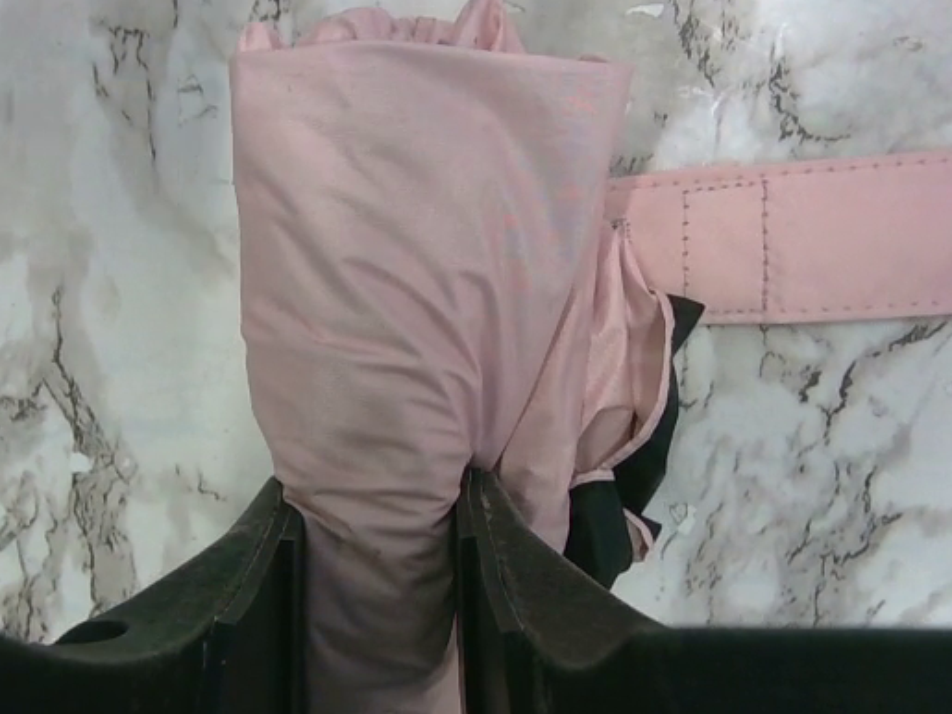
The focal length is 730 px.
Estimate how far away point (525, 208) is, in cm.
11.4
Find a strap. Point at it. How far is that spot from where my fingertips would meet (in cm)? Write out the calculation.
Where the fingertips would meet: at (389, 492), depth ≈ 14.9 cm
Strap: at (897, 235), depth ≈ 13.5 cm
Forward = object depth - fingertip depth = 13.5 - 14.9 = -1.4 cm
Right of the fingertips ≈ 9.6 cm
Down from the fingertips ≈ -5.0 cm
Total distance = √(forward² + right² + down²) = √((-1.4)² + 9.6² + (-5.0)²) = 10.9 cm
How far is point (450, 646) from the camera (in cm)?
12.6
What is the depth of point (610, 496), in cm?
14.1
